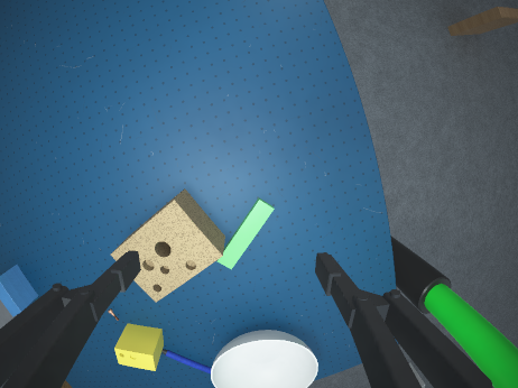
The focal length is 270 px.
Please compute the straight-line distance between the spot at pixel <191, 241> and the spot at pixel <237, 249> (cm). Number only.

9

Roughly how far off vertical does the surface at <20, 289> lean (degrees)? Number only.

0

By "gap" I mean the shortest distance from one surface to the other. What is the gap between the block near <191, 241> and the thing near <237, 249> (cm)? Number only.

1

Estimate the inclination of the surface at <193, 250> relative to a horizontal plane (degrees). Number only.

0

